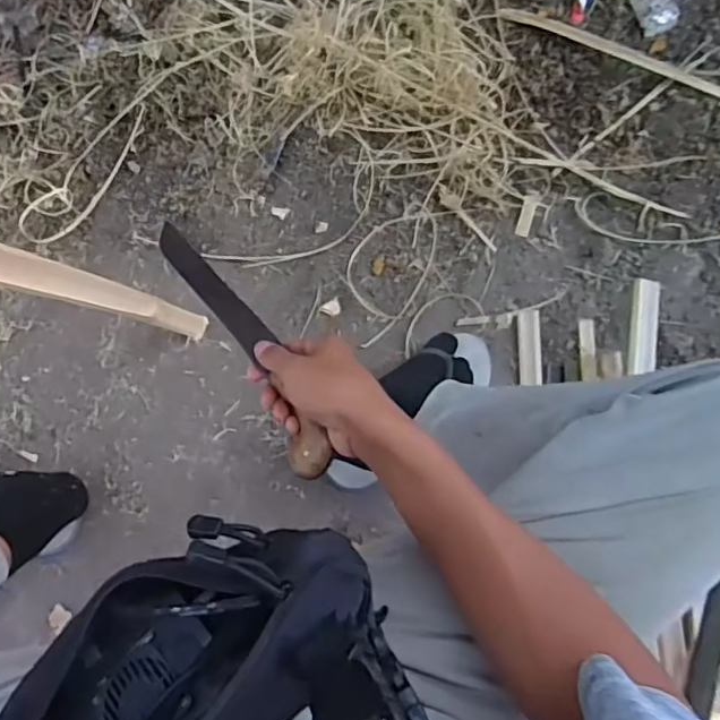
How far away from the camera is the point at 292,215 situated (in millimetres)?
870

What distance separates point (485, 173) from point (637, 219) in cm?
22.6

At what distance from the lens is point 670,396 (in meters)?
0.485

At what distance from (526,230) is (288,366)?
0.541m

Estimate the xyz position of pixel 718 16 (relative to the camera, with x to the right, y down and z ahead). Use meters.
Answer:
(0.534, -0.518, 0.946)

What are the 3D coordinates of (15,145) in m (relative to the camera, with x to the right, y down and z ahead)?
(-0.466, -0.290, 0.784)

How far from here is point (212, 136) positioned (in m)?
0.831

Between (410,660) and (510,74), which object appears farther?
(510,74)

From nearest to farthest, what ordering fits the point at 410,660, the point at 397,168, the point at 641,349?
the point at 410,660, the point at 641,349, the point at 397,168

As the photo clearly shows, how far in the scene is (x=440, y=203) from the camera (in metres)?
0.889

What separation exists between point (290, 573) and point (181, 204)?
0.633 meters

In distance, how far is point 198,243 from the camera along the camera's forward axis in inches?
33.71

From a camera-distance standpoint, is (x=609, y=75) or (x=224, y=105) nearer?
(x=224, y=105)

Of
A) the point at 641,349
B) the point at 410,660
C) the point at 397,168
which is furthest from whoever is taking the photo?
the point at 397,168

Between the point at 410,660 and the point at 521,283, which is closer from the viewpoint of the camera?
the point at 410,660

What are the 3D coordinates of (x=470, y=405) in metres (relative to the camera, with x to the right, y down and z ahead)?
(0.105, 0.040, 0.646)

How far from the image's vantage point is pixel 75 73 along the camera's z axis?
2.591 feet

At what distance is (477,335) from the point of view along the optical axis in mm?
859

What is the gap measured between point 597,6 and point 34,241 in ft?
2.908

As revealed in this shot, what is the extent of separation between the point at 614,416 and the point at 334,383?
0.210 metres

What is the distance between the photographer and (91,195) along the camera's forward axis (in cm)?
83.2

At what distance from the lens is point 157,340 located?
83.0cm

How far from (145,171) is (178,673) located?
0.672 m
